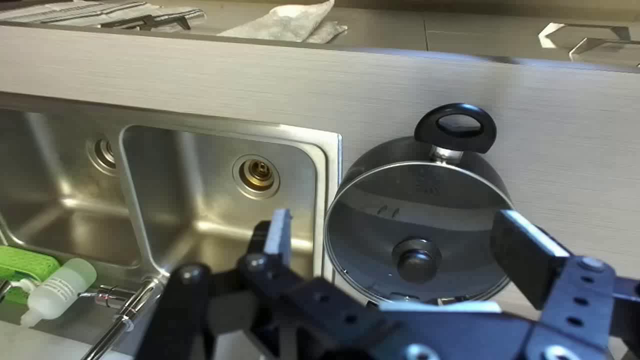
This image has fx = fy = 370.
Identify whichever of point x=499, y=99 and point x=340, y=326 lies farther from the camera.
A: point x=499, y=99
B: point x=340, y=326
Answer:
A: point x=499, y=99
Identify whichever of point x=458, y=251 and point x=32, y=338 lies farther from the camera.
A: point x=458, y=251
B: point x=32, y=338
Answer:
B: point x=32, y=338
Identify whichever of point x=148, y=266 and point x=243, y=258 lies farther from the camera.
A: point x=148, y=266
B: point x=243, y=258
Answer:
A: point x=148, y=266
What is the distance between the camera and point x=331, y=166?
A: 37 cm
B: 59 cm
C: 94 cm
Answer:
B: 59 cm
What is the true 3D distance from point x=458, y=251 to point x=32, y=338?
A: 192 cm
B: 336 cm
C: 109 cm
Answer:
C: 109 cm
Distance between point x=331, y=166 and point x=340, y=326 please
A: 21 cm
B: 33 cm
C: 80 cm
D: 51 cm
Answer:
D: 51 cm
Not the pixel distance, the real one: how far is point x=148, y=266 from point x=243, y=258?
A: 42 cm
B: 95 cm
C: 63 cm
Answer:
B: 95 cm
